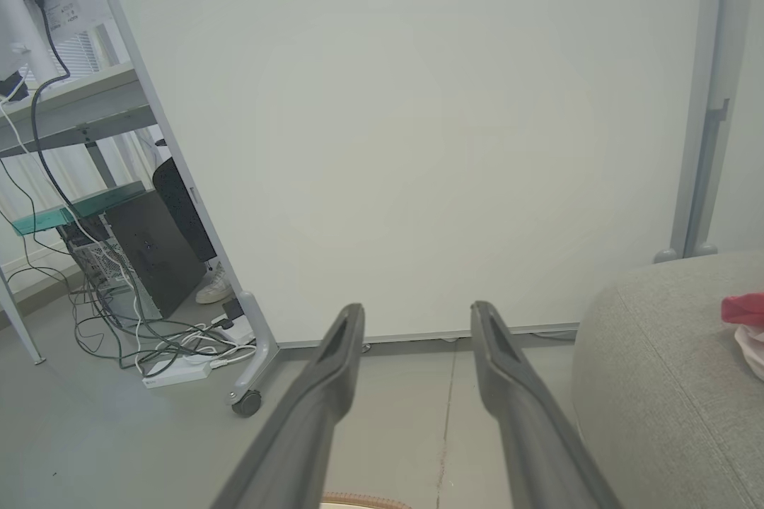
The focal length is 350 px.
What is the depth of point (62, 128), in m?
0.81
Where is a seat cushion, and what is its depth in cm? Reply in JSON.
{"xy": [704, 439], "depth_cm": 23.4}
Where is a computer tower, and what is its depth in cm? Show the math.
Location: (138, 230)
Edges: (105, 210), (172, 312)
Apparent span = √((172 − 105)² + (312 − 210)²) = 122 px
Real span ≈ 44.8 cm
Depth = focal length × real span ÷ apparent span = 350 × 44.8 ÷ 122 = 128.5 cm
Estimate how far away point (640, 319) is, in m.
0.35
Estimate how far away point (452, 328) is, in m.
0.80
